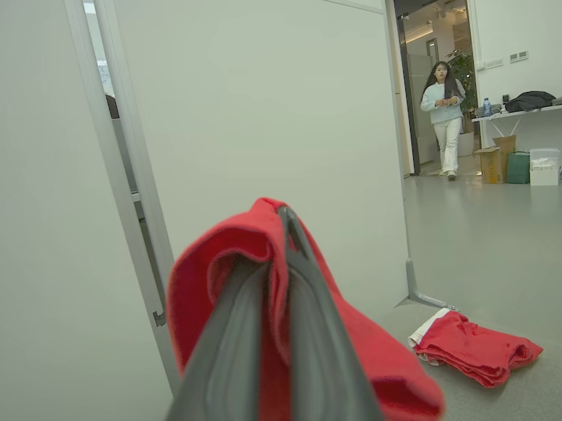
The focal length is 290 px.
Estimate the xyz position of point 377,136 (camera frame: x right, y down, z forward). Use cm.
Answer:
(37.2, -28.6, 109.1)

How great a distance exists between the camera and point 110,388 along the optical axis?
567 millimetres

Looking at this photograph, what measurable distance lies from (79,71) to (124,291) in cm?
45.6

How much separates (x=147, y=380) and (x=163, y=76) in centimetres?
68.1

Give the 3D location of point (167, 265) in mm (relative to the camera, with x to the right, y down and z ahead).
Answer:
(-255, 125, 634)

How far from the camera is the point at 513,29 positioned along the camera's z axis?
3.02 meters

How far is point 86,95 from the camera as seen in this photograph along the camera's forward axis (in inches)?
20.71

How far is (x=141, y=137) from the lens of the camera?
58.8cm

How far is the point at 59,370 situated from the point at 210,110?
2.079 ft

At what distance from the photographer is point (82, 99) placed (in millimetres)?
523

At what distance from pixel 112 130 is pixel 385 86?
0.99m

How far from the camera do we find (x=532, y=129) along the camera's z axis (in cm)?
319.3

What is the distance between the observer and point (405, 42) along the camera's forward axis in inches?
163.44

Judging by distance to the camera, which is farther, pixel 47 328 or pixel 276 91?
pixel 276 91

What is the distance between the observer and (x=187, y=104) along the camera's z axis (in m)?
0.65

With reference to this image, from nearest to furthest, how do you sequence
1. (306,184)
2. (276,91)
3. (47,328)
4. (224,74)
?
1. (47,328)
2. (224,74)
3. (276,91)
4. (306,184)

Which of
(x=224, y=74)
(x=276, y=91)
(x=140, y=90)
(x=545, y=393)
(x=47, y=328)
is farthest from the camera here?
(x=276, y=91)

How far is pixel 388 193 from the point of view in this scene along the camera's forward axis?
114.1cm

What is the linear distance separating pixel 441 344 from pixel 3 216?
0.80m

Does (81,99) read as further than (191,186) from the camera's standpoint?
No

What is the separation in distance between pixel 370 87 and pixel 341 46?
0.19 metres

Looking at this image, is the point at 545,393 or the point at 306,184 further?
the point at 306,184

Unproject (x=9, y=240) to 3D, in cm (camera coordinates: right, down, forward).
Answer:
(-48.1, 5.4, 46.3)
